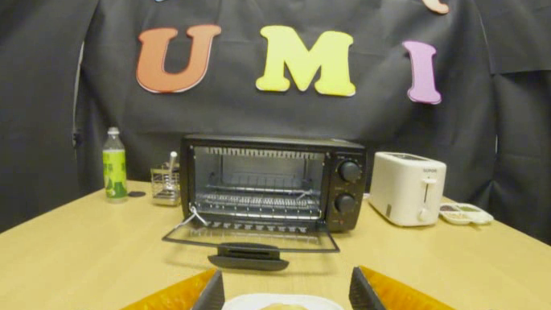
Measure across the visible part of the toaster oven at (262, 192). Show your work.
True span ≈ 32.9 cm
Opposite edges: (180, 189), (361, 197)
Span in the image = √((361 − 180)² + (197 − 189)²) = 181 px
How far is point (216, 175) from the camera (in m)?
0.64
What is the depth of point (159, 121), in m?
0.79
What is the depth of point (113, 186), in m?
0.54
